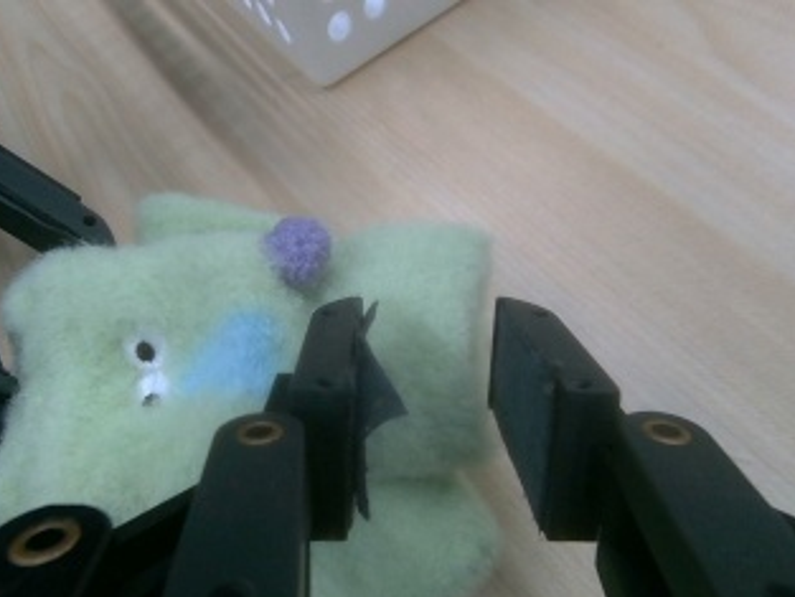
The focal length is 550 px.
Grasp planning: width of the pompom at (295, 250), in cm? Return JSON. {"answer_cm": 1.1}
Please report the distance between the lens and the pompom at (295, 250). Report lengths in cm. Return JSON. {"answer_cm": 9.5}
